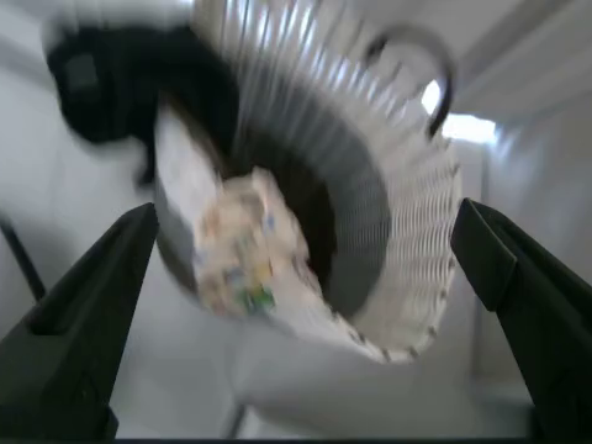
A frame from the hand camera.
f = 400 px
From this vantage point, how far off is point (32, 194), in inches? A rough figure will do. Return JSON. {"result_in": 29}
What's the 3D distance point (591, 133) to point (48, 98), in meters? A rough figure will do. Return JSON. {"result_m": 1.27}
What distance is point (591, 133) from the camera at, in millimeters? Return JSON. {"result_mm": 1016}
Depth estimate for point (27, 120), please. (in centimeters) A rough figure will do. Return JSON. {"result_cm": 77}
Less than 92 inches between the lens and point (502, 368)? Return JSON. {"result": true}
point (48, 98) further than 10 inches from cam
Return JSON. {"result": true}
